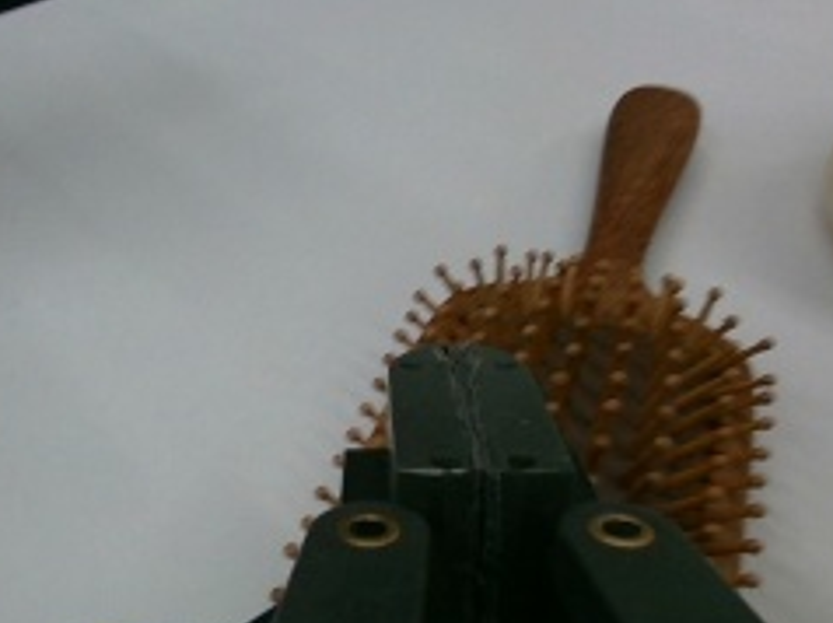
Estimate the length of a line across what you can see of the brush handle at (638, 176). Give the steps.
Actual size ≈ 2.4 cm
Edge pixels: (603, 169), (678, 184)
Size in pixels = √((678 - 603)² + (184 - 169)²) = 76 px
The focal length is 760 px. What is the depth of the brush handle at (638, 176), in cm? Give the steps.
Distance from the camera = focal length × actual size / size in pixels = 760 × 2.4 / 76 = 24.0 cm
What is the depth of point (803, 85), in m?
0.29
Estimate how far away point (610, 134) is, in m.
0.25
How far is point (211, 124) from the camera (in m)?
0.30
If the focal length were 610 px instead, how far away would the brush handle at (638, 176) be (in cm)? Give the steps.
Distance from the camera = focal length × actual size / size in pixels = 610 × 2.4 / 76 = 19.3 cm
